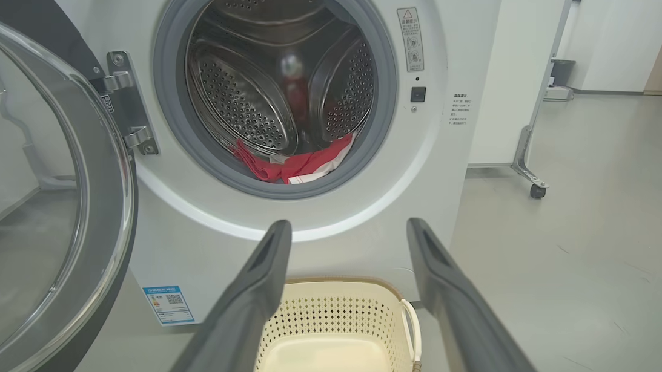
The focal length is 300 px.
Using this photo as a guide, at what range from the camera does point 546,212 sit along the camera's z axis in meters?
1.01

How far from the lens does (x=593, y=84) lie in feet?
8.78

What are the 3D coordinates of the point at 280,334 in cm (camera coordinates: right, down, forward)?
(-10.0, 29.5, 58.1)

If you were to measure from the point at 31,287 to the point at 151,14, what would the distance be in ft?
1.10

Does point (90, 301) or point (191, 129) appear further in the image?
point (191, 129)

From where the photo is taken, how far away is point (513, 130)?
1.13 m

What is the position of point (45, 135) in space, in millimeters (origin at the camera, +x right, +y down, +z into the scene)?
(-276, -50, 288)

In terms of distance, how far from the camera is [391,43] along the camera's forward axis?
1.325 ft

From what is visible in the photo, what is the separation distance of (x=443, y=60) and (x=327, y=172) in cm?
23.6

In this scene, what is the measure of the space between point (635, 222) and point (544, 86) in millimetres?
571

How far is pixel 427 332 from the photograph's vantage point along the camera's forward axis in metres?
0.60

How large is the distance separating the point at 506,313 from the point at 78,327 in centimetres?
74.2

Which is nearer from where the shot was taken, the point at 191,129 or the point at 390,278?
the point at 191,129

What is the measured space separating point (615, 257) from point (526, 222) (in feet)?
0.82

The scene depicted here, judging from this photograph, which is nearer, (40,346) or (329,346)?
(40,346)

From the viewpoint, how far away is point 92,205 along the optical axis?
31.1 centimetres

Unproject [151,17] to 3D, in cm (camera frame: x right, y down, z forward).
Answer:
(-22.9, -21.6, 38.6)

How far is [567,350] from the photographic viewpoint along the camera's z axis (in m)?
0.55

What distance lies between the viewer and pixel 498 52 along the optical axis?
3.163ft

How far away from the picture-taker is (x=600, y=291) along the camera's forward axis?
0.68m

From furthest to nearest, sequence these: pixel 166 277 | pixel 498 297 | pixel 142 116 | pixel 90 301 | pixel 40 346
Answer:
pixel 498 297
pixel 166 277
pixel 142 116
pixel 90 301
pixel 40 346

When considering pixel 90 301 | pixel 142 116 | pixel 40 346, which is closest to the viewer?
pixel 40 346

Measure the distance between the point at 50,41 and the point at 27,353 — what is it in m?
0.29
